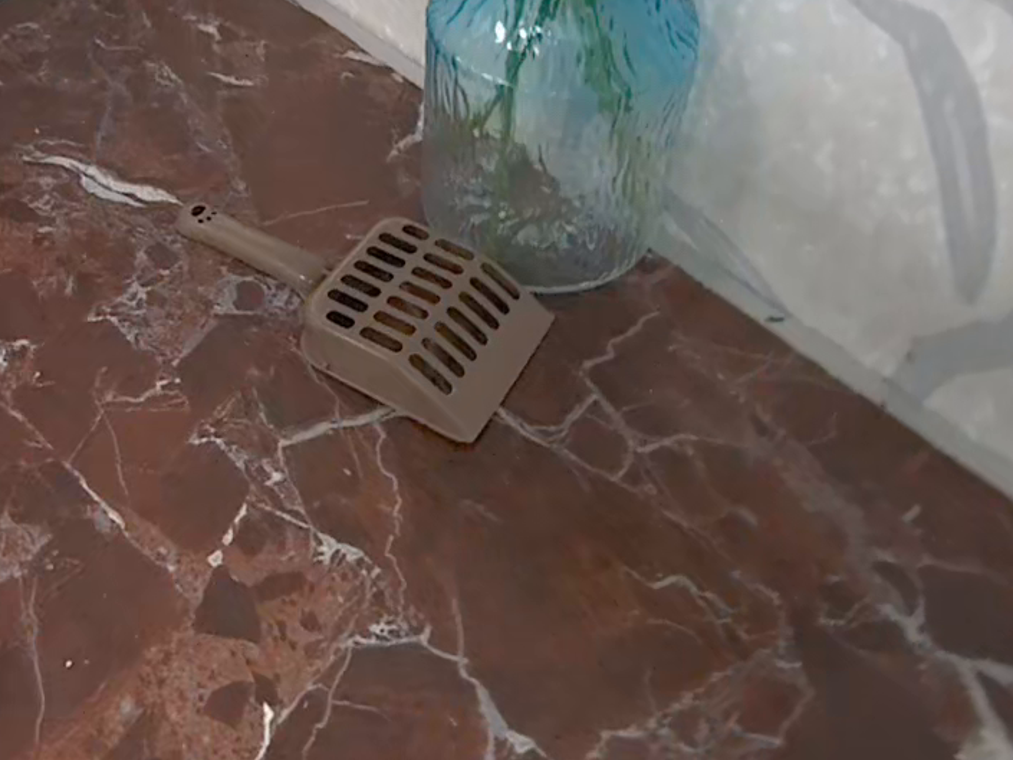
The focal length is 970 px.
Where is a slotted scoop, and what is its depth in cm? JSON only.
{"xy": [427, 326], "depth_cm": 43.0}
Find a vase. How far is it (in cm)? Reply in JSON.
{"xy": [561, 26], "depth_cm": 40.7}
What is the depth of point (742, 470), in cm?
40.4
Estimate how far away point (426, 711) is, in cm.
33.7
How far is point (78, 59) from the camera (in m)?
0.620
